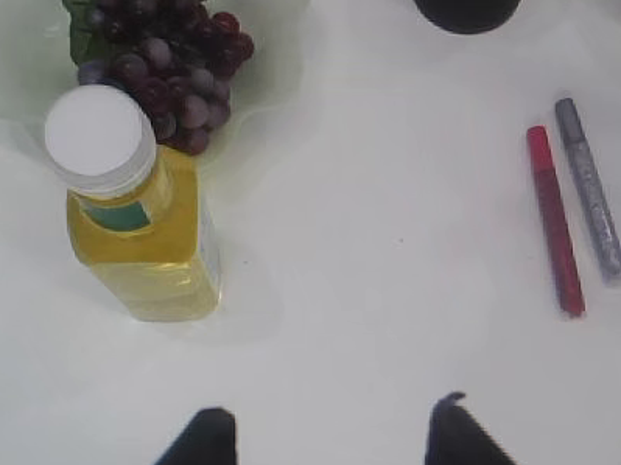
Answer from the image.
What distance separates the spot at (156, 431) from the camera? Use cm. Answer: 44.9 cm
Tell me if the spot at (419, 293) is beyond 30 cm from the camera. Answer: yes
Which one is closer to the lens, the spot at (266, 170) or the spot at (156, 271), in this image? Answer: the spot at (156, 271)
